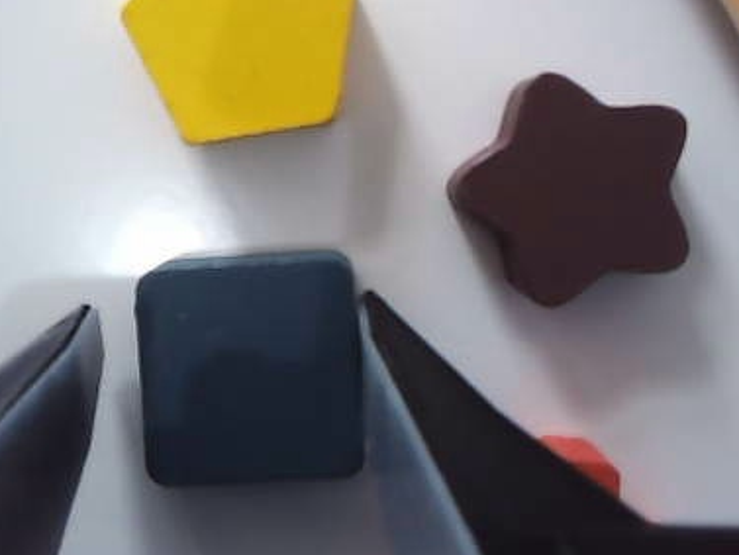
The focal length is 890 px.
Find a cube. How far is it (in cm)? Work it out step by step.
Position in the image: (244, 365)
Edges: (244, 256), (256, 483)
Size in pixels = sqrt((256 - 244)^2 + (483 - 256)^2) = 227 px
Actual size ≈ 3.3 cm
Distance = focal length * actual size / size in pixels = 890 * 3.3 / 227 = 12.9 cm
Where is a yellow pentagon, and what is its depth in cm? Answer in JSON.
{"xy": [240, 26], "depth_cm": 13.4}
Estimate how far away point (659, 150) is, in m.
0.130
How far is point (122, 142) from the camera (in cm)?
14.9
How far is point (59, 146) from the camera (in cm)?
14.9
